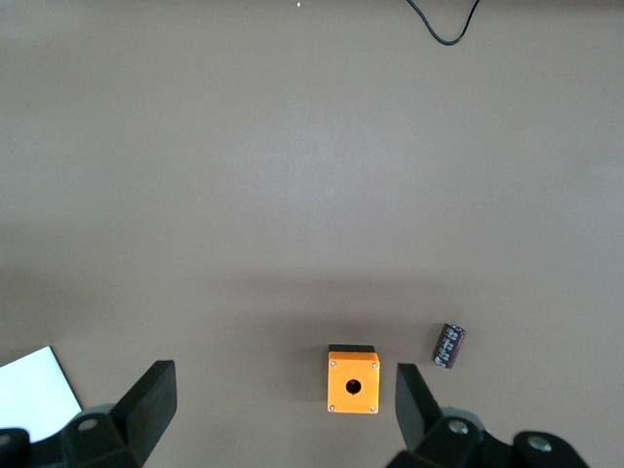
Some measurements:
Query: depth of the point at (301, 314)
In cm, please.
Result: About 59.2 cm from the camera.
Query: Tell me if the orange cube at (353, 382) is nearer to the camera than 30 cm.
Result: no
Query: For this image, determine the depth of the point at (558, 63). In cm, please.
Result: Depth: 55.0 cm.
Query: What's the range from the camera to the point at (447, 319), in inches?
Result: 23.0 in.
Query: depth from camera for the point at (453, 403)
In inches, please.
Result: Its depth is about 23.3 in.
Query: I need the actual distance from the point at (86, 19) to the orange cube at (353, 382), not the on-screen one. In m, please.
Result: Around 0.679 m, point to point.
